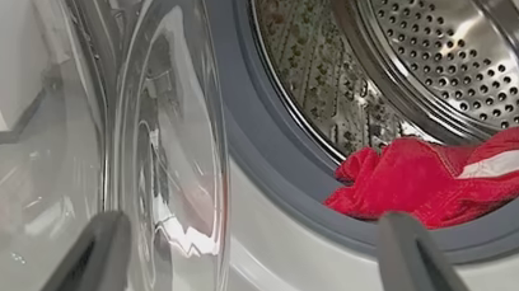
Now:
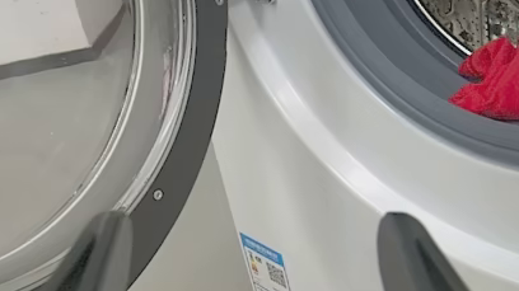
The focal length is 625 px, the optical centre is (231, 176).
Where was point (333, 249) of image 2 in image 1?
out of view
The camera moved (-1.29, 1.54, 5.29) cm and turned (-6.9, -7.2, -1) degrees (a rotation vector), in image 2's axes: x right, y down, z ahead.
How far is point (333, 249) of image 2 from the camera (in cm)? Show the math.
Same point in image 1: out of view, so can't triangulate
Depth by eye ≈ 55.6 cm
